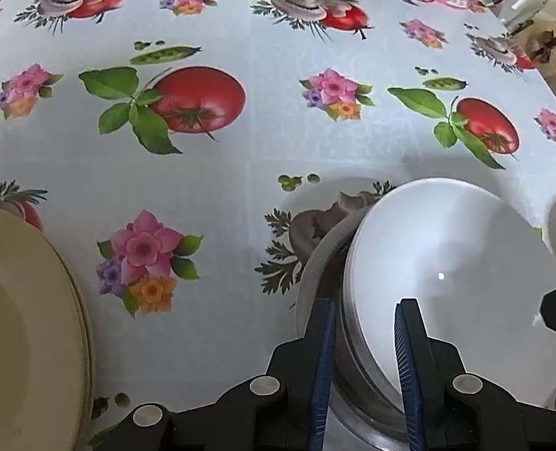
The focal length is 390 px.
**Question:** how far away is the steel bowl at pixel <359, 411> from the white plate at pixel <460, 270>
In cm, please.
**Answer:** 8.0

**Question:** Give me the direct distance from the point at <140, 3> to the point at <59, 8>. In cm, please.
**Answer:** 8.7

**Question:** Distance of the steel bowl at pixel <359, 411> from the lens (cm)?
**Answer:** 13.7

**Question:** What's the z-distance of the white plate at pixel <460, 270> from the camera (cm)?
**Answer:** 16.4

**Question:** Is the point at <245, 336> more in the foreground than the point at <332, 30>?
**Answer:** Yes.

